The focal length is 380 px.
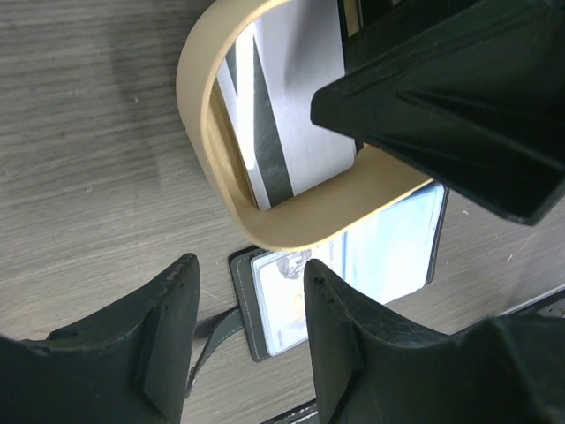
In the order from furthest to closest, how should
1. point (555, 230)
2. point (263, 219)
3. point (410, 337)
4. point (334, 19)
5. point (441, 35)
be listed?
1. point (555, 230)
2. point (263, 219)
3. point (334, 19)
4. point (441, 35)
5. point (410, 337)

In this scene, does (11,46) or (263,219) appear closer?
(11,46)

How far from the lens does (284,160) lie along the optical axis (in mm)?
172

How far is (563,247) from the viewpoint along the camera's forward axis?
43.6 cm

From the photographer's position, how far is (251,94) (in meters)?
0.147

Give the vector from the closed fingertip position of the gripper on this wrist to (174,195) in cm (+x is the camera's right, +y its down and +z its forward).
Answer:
(-3.7, -2.6, 2.4)

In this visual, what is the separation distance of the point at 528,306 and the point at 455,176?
0.456 meters

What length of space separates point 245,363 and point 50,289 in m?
0.151

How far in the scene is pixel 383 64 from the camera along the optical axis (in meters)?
0.115

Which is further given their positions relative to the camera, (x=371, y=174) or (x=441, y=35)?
(x=371, y=174)

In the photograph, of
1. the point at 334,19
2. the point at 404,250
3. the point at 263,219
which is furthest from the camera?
the point at 404,250

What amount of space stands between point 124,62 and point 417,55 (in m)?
0.099

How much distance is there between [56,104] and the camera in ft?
0.429

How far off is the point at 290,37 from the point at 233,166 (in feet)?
0.184

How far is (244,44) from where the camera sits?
0.135 m

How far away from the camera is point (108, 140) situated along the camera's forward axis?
14.6 cm

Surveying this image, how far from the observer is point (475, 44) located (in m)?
0.098

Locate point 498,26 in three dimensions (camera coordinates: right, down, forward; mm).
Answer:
(50, -43, 92)

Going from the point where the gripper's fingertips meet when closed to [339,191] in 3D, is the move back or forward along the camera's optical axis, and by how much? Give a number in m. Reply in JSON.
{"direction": "forward", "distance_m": 0.039}

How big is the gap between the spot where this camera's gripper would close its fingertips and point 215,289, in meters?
0.079

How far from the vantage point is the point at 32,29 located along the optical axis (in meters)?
0.116

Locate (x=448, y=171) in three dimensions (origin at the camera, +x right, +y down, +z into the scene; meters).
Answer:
(0.053, -0.013, 0.127)

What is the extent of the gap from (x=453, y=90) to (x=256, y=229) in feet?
0.292

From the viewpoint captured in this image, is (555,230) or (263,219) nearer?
(263,219)

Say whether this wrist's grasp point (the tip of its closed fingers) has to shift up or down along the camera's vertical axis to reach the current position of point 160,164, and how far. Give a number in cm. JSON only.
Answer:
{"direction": "up", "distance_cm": 3.9}

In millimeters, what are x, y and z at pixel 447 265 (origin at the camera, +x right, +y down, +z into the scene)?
(139, 45, 333)

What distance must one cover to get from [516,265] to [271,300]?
0.972 feet
